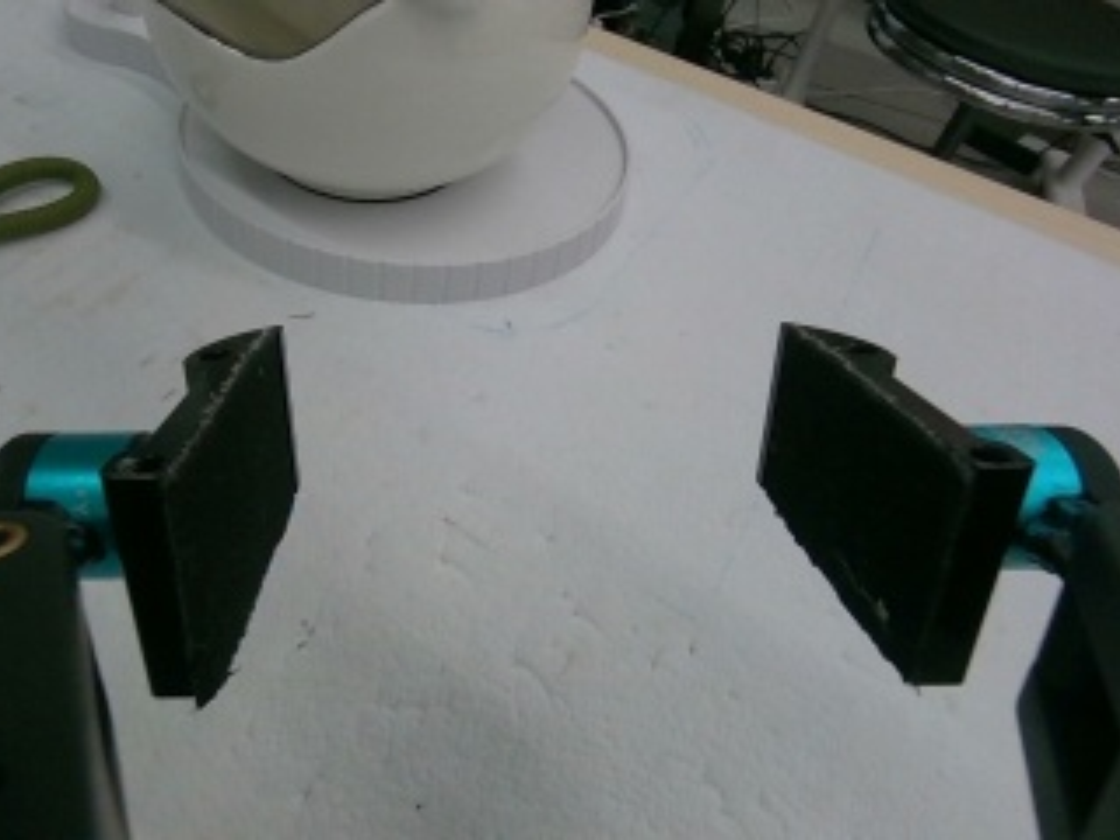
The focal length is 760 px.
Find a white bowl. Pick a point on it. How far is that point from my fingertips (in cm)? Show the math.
Where the fingertips would meet: at (528, 463), depth ≈ 11.2 cm
White bowl: at (372, 96), depth ≈ 19.5 cm
Ahead = object depth - fingertip depth = 19.5 - 11.2 = 8.3 cm
Right of the fingertips ≈ -3.3 cm
Down from the fingertips ≈ -8.9 cm
Distance = √(ahead² + right² + down²) = √(8.3² + (-3.3)² + (-8.9)²) = 12.6 cm
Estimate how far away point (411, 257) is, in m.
0.235
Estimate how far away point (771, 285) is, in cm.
26.7
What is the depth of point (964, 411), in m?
0.237
